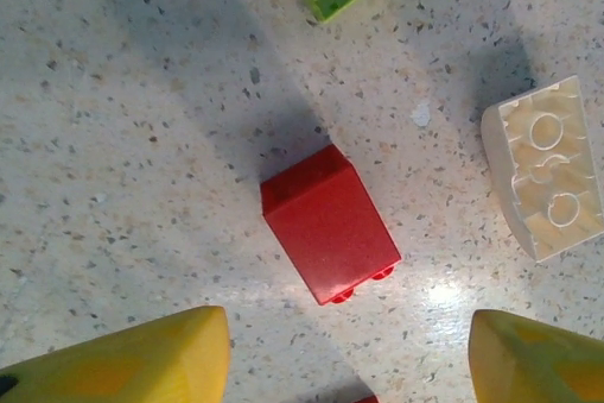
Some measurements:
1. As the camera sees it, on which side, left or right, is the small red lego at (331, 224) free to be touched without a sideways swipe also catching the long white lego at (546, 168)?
Left.
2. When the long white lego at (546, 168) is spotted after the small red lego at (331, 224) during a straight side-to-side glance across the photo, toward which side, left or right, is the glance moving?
Right.
